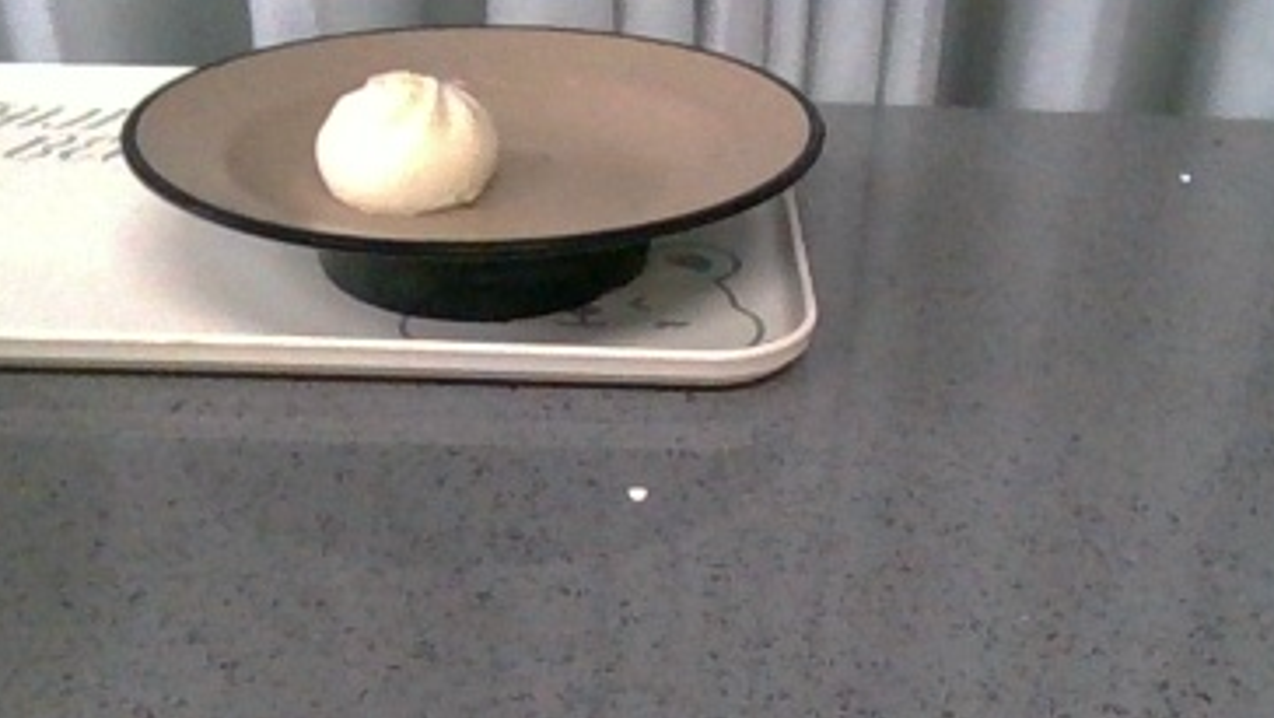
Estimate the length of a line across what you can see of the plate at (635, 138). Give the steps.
Physical size ~ 19.8 cm
Edges: (138, 173), (803, 173)
Size in pixels = 803 - 138 = 665 px
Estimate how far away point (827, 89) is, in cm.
67.1
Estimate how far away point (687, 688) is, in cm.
29.8
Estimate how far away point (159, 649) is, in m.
0.305
